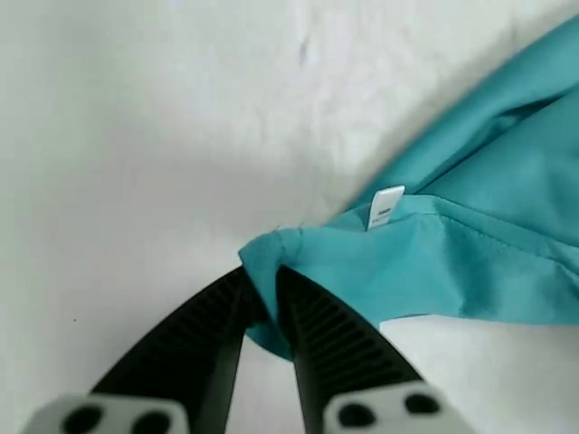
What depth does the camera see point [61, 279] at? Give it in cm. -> About 22.3 centimetres
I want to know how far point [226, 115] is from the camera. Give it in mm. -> About 198 millimetres
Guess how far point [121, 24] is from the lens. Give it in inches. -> About 7.9 inches
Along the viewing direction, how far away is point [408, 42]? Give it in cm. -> About 17.7 centimetres
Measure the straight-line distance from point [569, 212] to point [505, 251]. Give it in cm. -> About 2.9 centimetres
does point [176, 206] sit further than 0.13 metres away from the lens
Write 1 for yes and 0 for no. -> 1
